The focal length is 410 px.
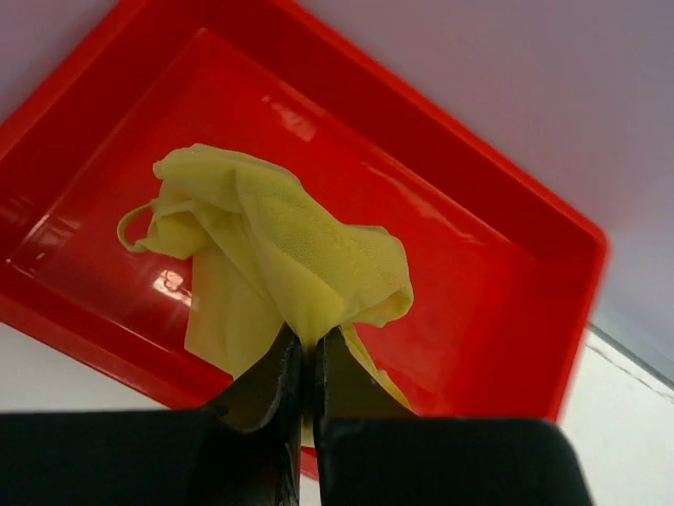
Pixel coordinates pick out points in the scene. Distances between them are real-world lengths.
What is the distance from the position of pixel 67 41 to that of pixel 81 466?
1.082 ft

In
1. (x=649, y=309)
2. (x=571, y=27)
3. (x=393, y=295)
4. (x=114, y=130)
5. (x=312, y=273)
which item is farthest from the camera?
(x=649, y=309)

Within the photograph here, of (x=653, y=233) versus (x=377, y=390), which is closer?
(x=377, y=390)

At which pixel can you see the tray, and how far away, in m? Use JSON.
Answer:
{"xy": [496, 306], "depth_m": 0.411}

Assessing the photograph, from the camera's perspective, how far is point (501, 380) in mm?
376

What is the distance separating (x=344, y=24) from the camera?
12.93 inches

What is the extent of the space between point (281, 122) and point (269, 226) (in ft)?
0.91

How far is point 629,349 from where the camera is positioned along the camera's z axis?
18.57 inches

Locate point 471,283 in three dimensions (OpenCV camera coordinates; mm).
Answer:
(126, 26, 406)

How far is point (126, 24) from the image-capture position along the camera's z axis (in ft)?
0.91

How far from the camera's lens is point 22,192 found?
0.873ft

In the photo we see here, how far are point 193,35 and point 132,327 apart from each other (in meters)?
0.26

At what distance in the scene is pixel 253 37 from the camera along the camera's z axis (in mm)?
352

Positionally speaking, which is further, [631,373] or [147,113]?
[631,373]

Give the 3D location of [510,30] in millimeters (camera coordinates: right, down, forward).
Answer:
(109, -148, 265)

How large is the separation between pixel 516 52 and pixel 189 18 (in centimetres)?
26.1

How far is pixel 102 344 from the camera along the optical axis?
0.24m

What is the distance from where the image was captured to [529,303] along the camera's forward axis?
0.40 m
